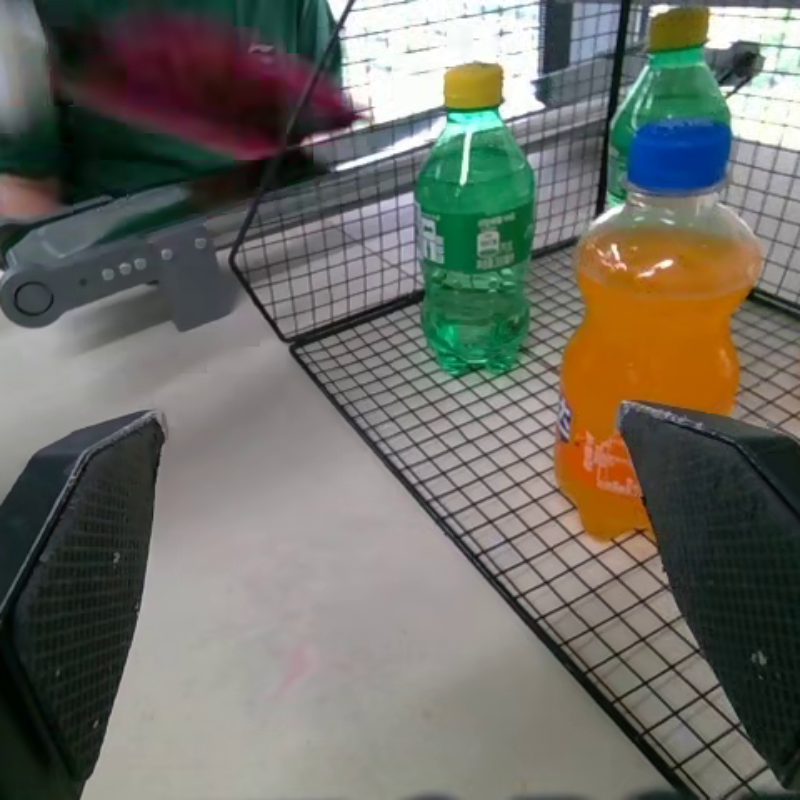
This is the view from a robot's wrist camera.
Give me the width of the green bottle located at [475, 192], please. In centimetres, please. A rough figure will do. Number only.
6
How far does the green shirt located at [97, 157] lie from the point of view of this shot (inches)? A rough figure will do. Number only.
30
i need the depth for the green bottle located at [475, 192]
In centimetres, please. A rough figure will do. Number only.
32
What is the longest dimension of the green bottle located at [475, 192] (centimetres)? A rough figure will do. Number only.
16
